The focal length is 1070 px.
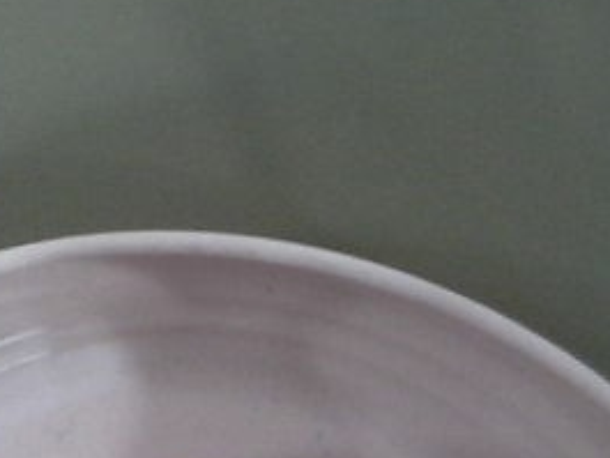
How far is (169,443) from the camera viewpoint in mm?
182

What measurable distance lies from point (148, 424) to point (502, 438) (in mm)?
57

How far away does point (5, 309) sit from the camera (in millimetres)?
164

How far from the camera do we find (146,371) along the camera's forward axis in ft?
0.58

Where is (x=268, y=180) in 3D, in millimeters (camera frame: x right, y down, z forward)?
(-6, -8, 178)

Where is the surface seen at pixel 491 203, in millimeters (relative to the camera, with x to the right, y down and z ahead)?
(30, -4, 179)

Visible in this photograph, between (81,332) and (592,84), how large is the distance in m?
0.09

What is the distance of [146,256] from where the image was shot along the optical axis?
15.9 cm

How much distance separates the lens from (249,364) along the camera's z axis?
17.6 centimetres

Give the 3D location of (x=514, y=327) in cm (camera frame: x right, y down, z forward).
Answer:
(2.9, 1.4, 15.7)

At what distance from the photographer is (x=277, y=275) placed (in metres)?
0.16

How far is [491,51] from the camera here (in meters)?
0.17

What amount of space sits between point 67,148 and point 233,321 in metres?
0.04

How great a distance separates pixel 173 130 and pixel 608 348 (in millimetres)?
80

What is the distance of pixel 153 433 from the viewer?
181mm

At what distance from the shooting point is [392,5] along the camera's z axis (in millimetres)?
173
